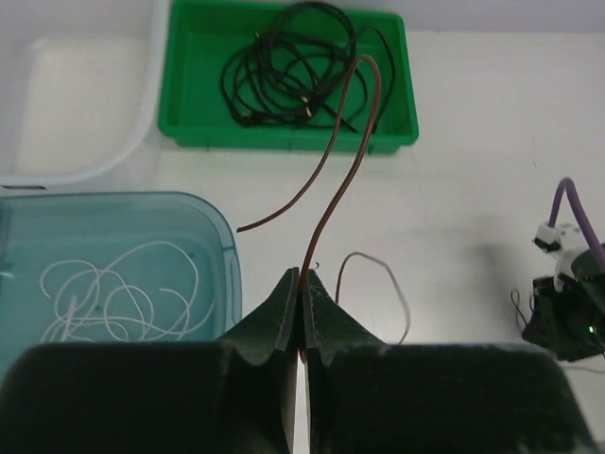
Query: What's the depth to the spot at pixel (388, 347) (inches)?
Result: 1.3 inches
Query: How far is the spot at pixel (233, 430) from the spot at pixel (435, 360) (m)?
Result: 0.021 metres
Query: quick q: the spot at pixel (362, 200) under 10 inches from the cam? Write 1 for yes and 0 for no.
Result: 0
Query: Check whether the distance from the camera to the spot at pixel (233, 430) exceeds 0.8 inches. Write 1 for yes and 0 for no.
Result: 1
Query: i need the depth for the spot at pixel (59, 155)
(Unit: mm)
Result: 550 millimetres
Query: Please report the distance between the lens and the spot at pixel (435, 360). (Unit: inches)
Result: 1.3 inches
